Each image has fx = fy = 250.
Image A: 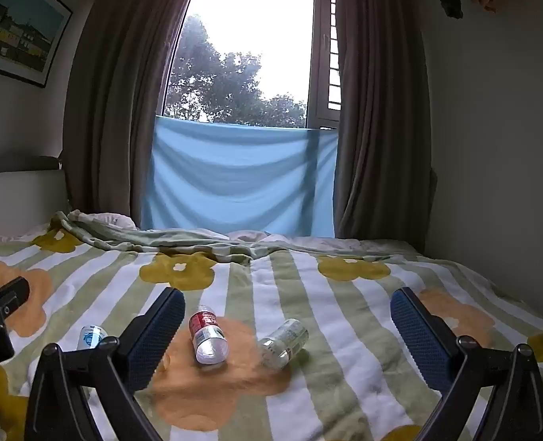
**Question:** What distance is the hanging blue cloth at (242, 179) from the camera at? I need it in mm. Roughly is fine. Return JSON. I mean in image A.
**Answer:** {"value_mm": 1288}

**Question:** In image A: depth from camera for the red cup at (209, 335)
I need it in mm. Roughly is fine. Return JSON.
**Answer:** {"value_mm": 374}

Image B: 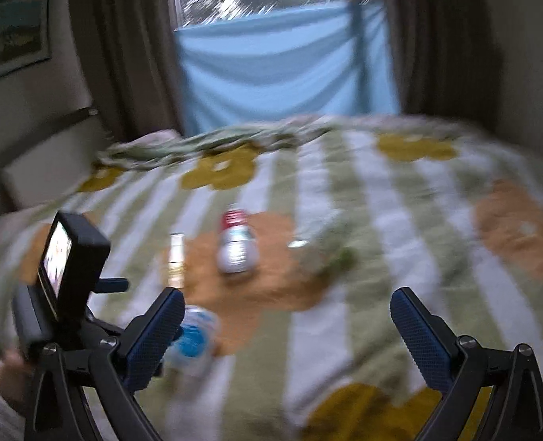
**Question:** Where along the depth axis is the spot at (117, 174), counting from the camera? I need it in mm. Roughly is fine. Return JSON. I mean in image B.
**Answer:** {"value_mm": 784}

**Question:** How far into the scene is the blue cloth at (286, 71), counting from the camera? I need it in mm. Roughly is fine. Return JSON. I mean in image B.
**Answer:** {"value_mm": 1015}

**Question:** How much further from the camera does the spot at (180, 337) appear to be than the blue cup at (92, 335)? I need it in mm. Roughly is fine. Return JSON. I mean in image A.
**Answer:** {"value_mm": 131}

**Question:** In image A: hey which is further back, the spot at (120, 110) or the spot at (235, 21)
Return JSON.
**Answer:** {"value": "spot at (235, 21)"}

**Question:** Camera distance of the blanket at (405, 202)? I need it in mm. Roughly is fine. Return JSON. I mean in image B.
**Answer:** {"value_mm": 426}

